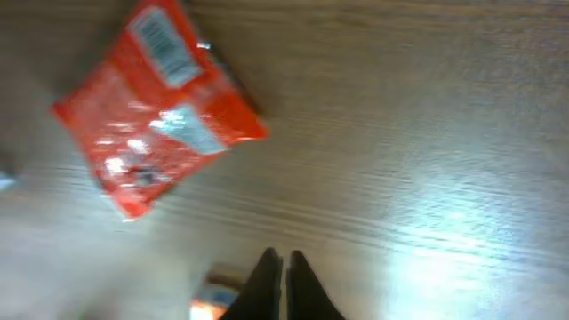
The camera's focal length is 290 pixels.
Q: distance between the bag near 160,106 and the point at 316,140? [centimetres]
10.7 cm
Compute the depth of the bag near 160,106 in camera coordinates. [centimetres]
18.3 cm
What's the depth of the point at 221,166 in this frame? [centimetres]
23.5 cm
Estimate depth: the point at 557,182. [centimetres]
18.5 cm
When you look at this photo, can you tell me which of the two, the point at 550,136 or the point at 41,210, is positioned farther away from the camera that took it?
The point at 41,210
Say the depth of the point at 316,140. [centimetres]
20.7 cm
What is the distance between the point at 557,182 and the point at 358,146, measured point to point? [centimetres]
12.8 cm
